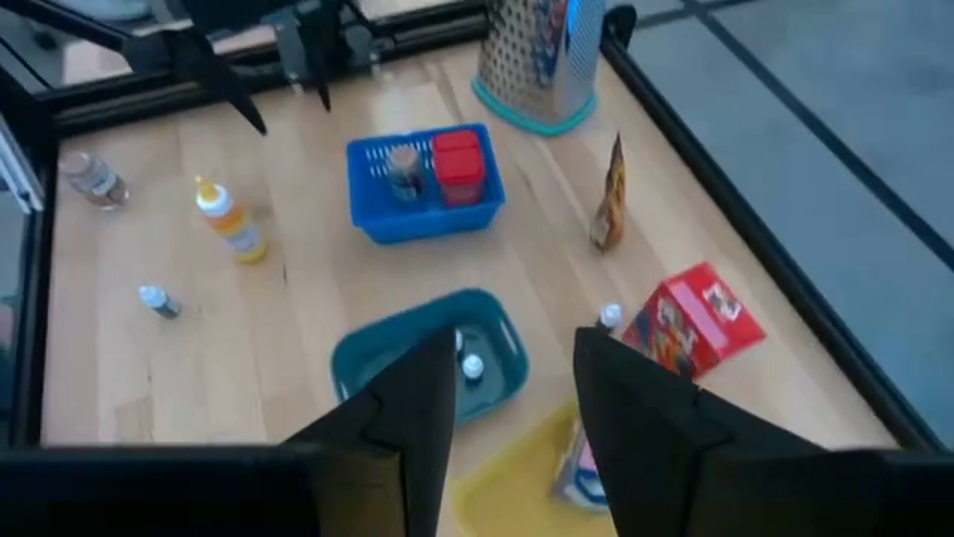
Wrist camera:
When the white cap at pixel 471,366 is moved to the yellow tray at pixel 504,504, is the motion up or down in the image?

down

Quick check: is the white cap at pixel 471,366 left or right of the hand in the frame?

left

